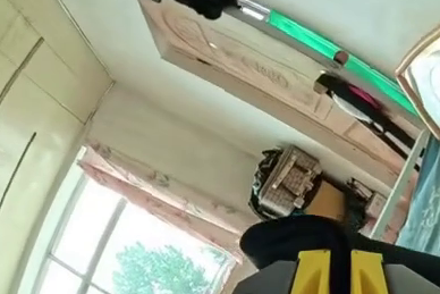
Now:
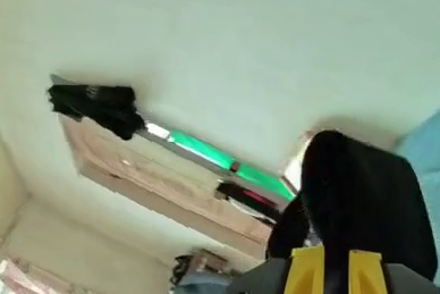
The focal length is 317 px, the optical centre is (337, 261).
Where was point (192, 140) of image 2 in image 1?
[289, 22]
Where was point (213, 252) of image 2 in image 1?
[305, 150]
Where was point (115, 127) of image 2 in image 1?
[199, 7]
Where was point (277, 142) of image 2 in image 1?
[398, 33]
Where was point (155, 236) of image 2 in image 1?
[244, 127]
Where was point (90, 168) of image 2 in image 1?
[173, 52]
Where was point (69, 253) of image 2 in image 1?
[153, 139]
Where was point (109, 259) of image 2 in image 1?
[194, 146]
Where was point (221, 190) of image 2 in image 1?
[323, 82]
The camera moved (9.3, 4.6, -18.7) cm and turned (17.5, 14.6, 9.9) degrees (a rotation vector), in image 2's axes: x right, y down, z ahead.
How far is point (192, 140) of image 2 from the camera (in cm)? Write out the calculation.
Match in image 1: (289, 22)
Lens distortion: too large to triangulate
Depth by eye ≈ 137.9 cm
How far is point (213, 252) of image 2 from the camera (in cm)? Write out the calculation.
Match in image 1: (305, 150)
Lens distortion: too large to triangulate
Depth by eye ≈ 239.7 cm
